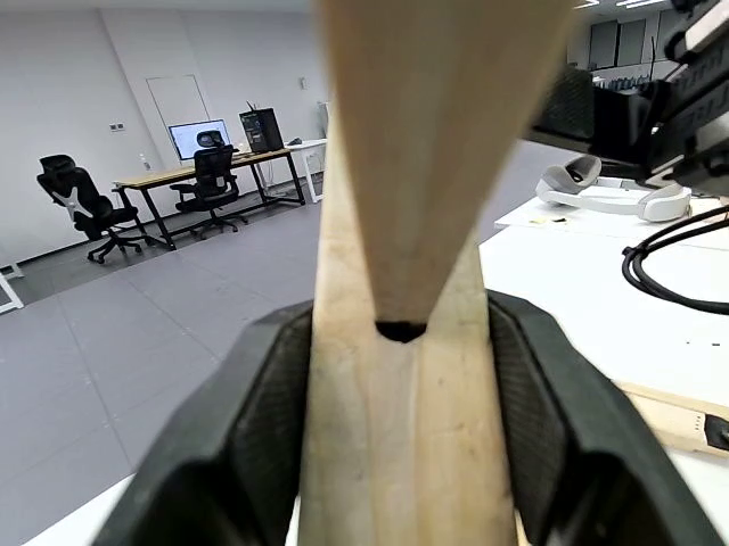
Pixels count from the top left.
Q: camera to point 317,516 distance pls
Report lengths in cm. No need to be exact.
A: 7 cm.
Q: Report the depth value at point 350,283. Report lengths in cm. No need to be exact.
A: 8 cm.
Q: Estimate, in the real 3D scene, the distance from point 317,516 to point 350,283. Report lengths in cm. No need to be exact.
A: 5 cm.
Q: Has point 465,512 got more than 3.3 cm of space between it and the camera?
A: Yes.
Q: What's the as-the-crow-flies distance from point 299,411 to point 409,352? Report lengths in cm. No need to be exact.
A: 3 cm.
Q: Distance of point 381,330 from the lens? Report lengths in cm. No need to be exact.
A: 7 cm.
